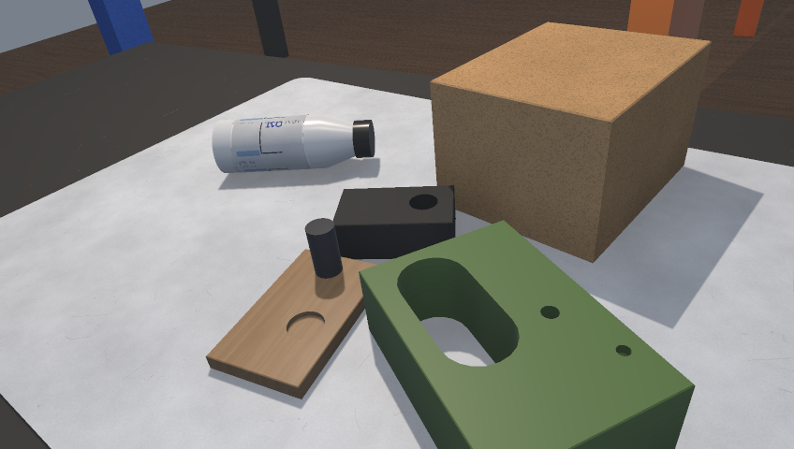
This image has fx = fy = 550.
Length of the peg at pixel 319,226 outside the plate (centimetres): 3.1 cm
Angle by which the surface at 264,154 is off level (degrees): 86 degrees
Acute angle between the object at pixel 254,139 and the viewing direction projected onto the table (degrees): 82 degrees
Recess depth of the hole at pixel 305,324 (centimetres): 0.3 cm
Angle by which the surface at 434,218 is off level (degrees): 2 degrees
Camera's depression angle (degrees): 34 degrees
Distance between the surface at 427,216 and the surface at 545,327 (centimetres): 12.1 cm
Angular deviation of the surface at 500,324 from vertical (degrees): 0 degrees
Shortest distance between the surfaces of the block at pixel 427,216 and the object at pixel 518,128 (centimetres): 0.8 cm
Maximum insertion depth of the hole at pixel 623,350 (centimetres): 0.4 cm
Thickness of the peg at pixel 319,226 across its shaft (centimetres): 1.7 cm
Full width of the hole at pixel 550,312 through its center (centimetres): 0.8 cm
